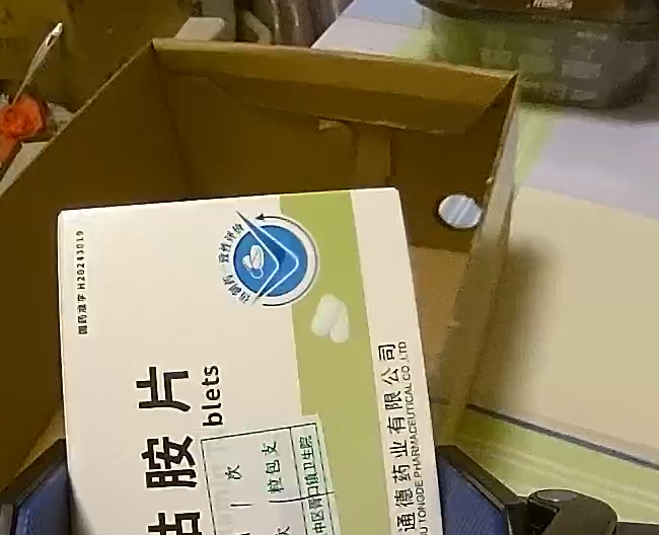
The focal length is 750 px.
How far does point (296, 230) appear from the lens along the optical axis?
0.14 meters

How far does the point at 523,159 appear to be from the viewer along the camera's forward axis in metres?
0.51

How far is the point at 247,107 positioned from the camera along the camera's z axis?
0.42 metres

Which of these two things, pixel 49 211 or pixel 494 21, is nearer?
pixel 49 211

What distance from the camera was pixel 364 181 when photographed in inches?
17.00

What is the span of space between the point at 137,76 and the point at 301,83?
0.09 metres

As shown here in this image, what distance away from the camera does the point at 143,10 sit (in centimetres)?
125.9

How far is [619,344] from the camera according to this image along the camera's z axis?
39.7 centimetres

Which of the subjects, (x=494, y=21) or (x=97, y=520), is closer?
(x=97, y=520)

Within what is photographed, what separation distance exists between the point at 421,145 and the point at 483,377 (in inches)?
4.98

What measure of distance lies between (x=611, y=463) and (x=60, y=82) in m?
1.02

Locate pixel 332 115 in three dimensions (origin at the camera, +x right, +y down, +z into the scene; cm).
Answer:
(0.2, -8.2, 40.4)

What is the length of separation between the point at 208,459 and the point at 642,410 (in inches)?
12.03

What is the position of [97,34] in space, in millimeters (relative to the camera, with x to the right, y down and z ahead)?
(-362, -372, 1129)

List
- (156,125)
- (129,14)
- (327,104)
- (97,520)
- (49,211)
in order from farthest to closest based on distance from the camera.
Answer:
(129,14) → (156,125) → (327,104) → (49,211) → (97,520)

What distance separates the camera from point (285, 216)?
0.455 ft

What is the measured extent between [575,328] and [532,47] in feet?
0.69

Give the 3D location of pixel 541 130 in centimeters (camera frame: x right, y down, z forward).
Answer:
(15.4, -9.9, 52.9)

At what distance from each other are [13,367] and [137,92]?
168mm

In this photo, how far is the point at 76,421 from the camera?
4.86 inches

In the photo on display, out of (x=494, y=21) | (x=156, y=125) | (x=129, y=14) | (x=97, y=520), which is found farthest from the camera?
(x=129, y=14)

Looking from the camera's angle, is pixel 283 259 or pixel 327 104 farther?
pixel 327 104

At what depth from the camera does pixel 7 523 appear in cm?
9.6
